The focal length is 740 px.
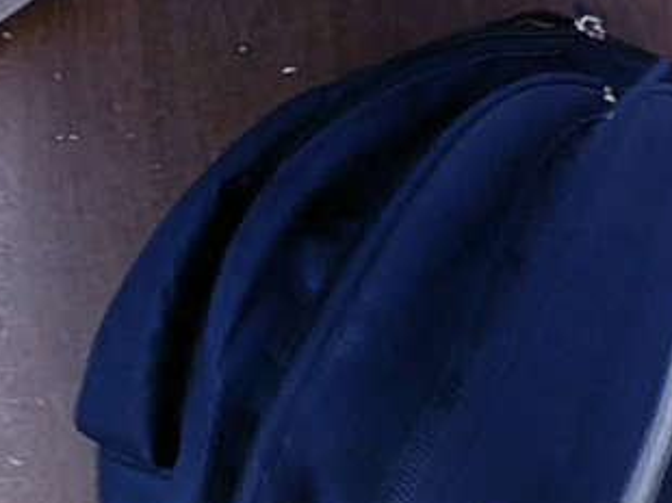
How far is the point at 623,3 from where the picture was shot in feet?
1.028

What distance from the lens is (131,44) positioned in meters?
0.294

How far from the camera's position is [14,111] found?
0.286m

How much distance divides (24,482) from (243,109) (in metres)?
0.175

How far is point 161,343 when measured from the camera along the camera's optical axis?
0.655ft

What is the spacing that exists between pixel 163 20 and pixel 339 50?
0.251 feet

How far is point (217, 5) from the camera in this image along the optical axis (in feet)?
0.981

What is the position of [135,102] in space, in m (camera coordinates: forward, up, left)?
(0.291, 0.059, 0.083)

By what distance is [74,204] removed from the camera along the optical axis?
283 mm

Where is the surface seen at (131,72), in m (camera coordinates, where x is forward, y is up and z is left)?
(0.292, 0.072, 0.086)

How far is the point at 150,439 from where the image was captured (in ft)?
0.650

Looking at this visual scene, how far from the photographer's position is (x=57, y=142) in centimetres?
28.6

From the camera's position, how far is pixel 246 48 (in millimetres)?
297

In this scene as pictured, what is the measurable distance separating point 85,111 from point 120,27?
0.131 ft

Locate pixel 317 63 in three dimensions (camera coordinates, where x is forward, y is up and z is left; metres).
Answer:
(0.299, 0.077, 0.008)

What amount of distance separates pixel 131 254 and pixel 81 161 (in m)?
0.044
